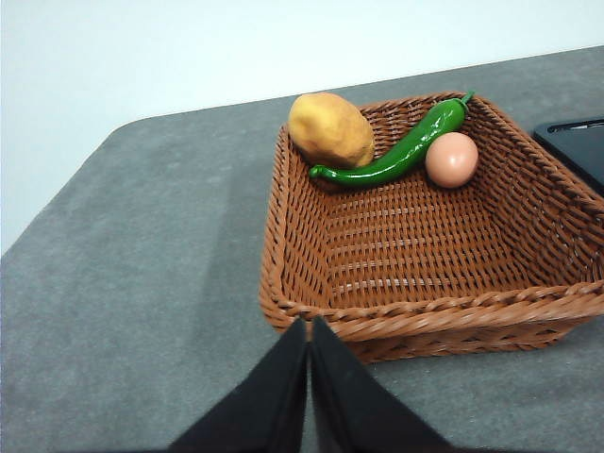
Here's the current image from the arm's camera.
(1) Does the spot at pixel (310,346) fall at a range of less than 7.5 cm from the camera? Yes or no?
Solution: No
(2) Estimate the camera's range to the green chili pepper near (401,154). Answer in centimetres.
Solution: Around 38.7 cm
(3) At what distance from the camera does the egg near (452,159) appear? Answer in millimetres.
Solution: Around 351 mm
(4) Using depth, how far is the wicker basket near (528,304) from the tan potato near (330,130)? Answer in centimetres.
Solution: Around 21.4 cm
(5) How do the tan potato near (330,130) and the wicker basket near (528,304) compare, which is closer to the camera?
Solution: The wicker basket
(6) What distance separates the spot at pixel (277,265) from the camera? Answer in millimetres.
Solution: Around 236 mm
